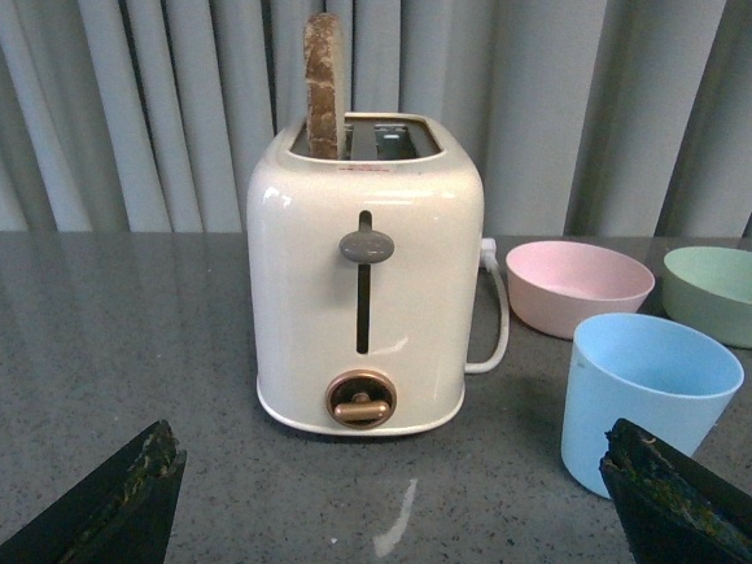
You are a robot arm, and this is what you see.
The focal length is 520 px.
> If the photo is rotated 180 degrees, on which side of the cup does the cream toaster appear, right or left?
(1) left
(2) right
2
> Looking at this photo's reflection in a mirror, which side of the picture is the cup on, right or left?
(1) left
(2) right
1
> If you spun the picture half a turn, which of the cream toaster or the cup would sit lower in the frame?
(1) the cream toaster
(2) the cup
1
